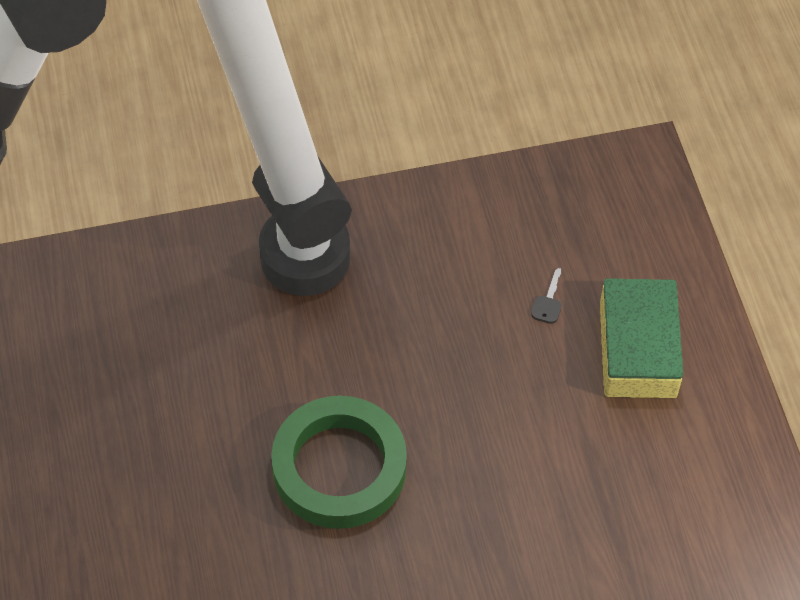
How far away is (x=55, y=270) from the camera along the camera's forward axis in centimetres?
170.1

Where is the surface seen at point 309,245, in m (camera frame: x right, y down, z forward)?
(-0.077, -0.046, 1.627)

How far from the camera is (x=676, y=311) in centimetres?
163.8

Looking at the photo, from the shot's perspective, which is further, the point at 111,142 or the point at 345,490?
the point at 111,142

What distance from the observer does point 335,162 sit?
2.615m

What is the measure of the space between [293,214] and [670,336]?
336mm

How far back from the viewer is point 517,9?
2.762 meters

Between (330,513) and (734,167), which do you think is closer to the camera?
(330,513)

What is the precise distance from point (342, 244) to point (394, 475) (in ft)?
0.739

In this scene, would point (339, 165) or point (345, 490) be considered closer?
point (345, 490)

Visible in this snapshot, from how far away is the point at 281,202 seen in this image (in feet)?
5.231

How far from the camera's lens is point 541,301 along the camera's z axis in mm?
1685

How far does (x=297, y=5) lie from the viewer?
2.762 meters

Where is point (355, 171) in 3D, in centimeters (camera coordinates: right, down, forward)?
(-6.1, -17.5, 260.7)

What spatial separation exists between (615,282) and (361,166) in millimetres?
1002

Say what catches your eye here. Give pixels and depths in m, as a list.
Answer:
- key (548, 303): 1.683 m

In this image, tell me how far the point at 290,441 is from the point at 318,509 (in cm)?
6.7

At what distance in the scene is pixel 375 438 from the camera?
5.266ft
